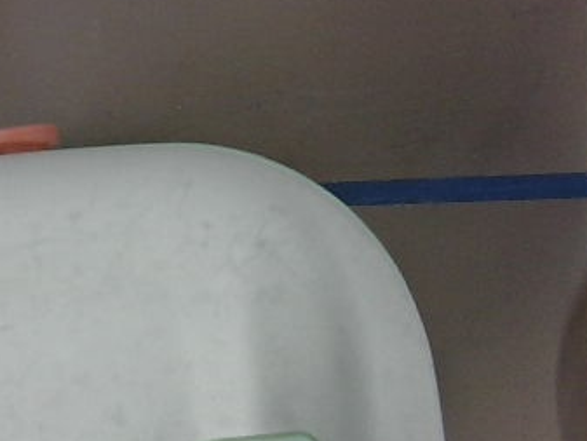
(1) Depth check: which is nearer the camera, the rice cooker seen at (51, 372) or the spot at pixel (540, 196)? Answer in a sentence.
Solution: The rice cooker seen at (51, 372) is in front.
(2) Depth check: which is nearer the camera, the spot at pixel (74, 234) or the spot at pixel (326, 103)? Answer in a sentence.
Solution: The spot at pixel (74, 234) is in front.
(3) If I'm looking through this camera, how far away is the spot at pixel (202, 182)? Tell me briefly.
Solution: Estimated at 16 cm.
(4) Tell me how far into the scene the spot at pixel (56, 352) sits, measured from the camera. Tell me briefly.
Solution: Depth: 16 cm.
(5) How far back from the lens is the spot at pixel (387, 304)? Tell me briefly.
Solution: 17 cm or so.
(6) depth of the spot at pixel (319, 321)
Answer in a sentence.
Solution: It's about 16 cm away.
